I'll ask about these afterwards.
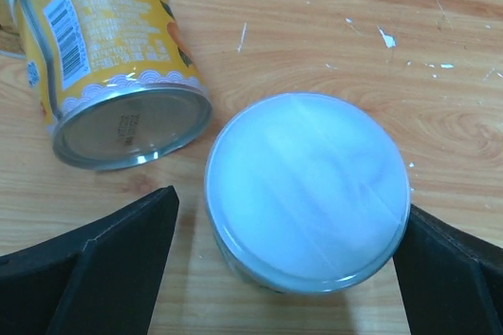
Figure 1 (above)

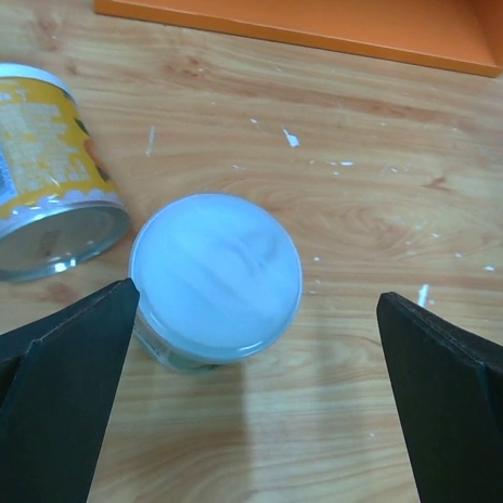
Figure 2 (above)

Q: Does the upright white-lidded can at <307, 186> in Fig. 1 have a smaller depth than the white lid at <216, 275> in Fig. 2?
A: Yes.
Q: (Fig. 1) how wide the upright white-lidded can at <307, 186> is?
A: 2.7 in.
